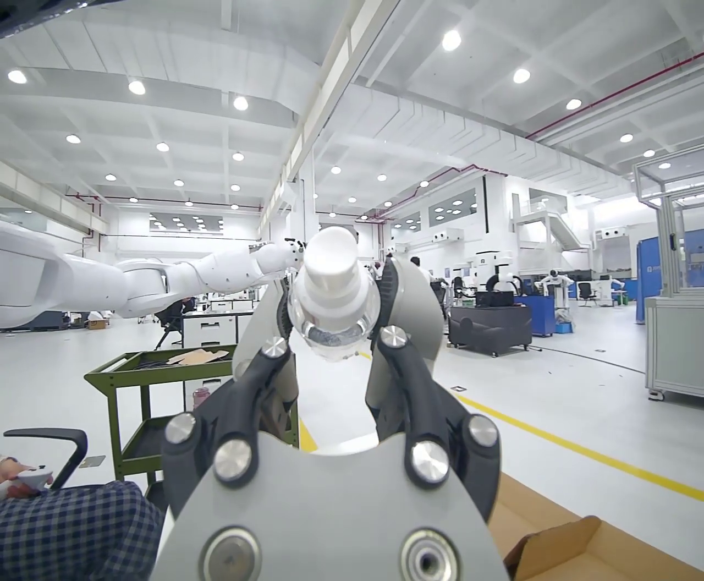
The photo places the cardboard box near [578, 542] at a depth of 35 cm.
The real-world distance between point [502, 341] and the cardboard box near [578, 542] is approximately 313 cm.
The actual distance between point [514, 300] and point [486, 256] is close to 82 cm.
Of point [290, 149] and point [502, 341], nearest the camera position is point [502, 341].
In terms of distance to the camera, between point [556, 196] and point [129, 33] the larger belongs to point [556, 196].
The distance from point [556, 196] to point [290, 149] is 564 cm.
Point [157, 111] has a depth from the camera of 370 cm.
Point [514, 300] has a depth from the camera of 362 cm.
